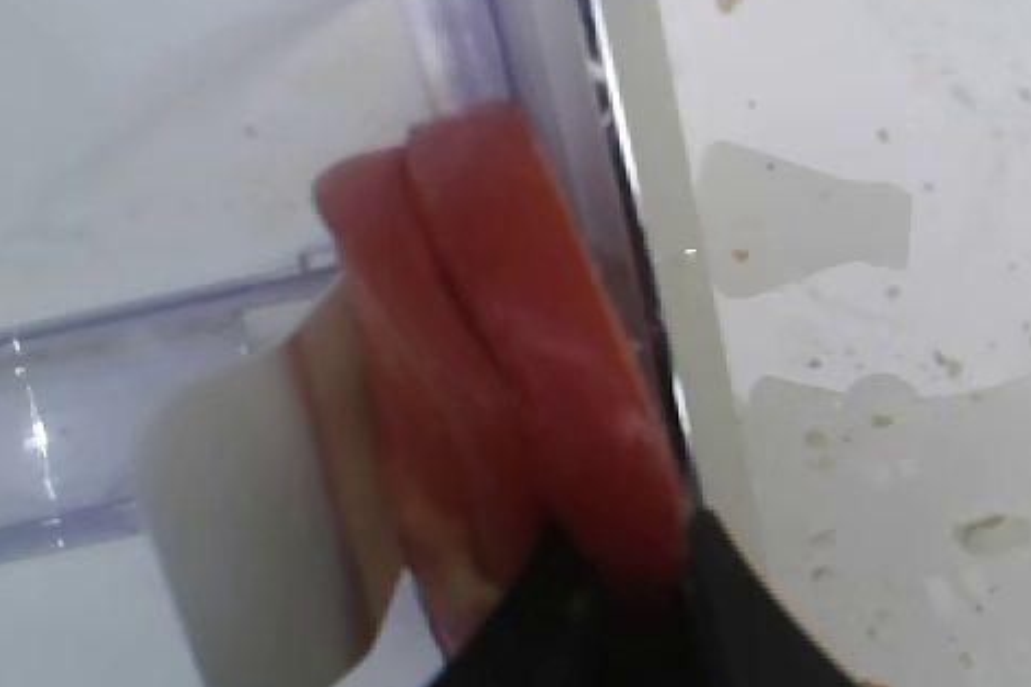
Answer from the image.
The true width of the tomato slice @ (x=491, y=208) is 1.1 centimeters.
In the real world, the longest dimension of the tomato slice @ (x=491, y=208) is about 5.1 centimeters.
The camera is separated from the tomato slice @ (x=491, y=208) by 10.1 centimeters.
